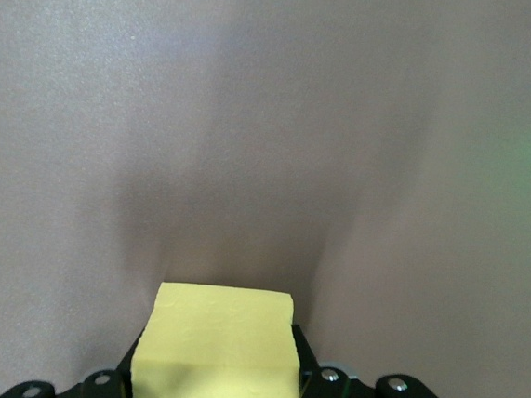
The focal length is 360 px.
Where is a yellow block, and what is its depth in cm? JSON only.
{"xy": [214, 364], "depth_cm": 11.2}
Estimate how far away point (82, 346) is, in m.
0.17
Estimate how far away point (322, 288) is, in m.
0.19
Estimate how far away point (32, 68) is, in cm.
14.6
